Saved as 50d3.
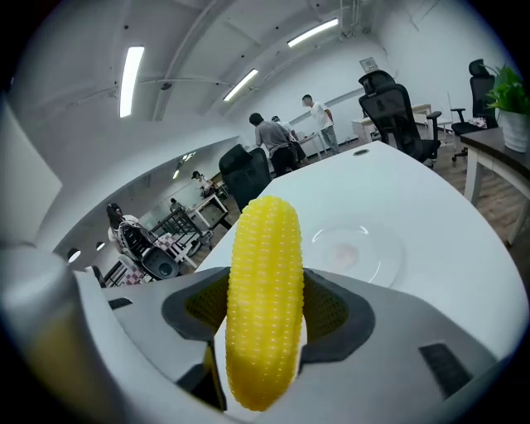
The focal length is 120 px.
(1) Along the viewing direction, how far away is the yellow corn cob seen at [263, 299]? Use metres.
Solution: About 0.07 metres
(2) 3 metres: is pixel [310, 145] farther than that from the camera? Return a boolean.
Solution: True
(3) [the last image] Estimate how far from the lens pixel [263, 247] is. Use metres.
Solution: About 0.08 metres
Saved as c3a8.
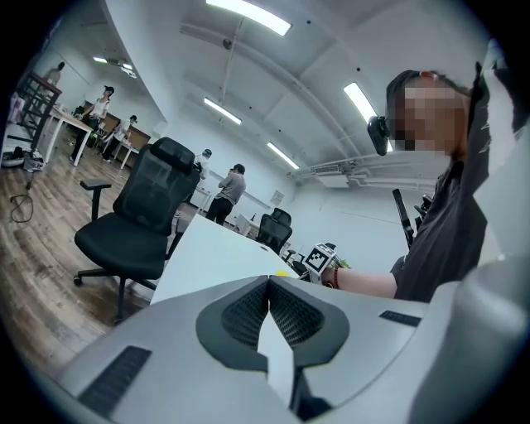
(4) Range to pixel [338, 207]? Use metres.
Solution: About 3.27 metres
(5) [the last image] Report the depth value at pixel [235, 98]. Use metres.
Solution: About 2.81 metres
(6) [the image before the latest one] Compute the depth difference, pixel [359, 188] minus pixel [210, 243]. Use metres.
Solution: About -2.29 metres
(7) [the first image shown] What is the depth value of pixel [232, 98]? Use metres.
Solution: About 3.55 metres
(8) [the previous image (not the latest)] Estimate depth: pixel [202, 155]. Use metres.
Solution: About 6.08 metres
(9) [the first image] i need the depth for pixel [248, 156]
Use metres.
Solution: About 0.98 metres
